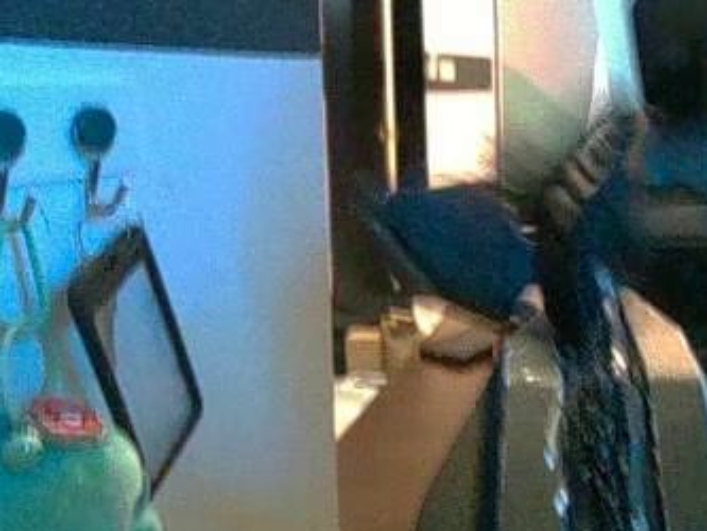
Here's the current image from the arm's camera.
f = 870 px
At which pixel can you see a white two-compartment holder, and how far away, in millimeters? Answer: I can't find the white two-compartment holder in this picture.
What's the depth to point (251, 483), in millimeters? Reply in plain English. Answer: It's 448 mm away.
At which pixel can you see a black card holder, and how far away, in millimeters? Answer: (139, 351), 373 mm
